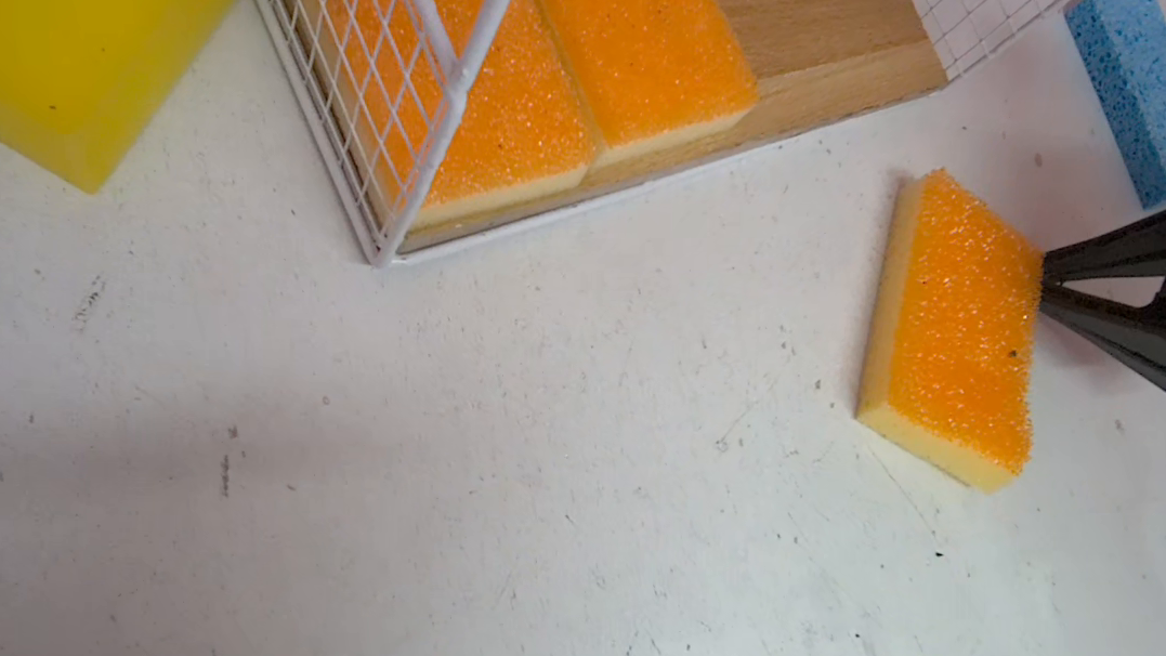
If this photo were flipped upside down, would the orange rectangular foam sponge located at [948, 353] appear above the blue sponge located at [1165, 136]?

Yes

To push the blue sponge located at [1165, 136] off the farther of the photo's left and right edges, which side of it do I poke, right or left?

Right

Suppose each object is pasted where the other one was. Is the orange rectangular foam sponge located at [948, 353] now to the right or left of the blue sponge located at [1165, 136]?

Right

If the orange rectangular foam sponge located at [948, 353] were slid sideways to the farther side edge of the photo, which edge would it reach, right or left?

Left

